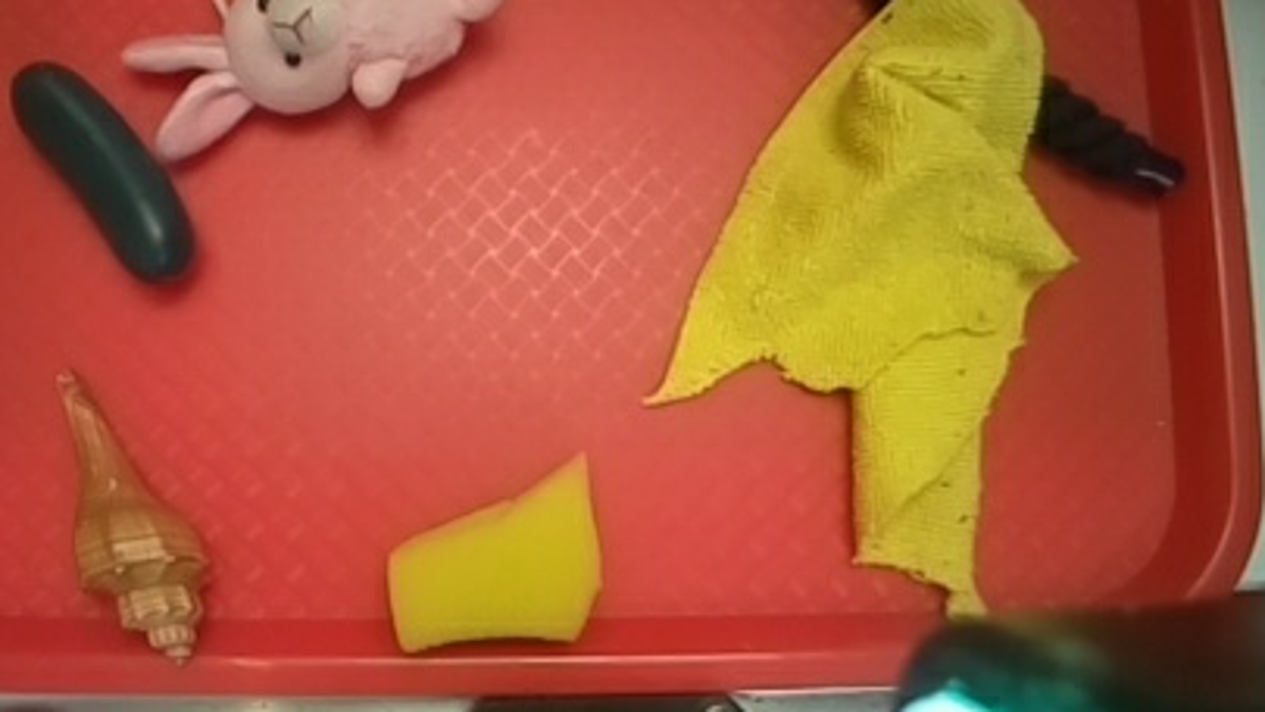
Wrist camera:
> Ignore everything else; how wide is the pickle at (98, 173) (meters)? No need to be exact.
0.02 m
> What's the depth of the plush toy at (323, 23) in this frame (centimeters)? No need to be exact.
25 cm
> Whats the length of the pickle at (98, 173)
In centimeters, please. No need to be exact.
7 cm
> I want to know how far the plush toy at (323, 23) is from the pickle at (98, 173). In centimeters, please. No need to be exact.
7 cm
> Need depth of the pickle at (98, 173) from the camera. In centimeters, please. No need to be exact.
27 cm
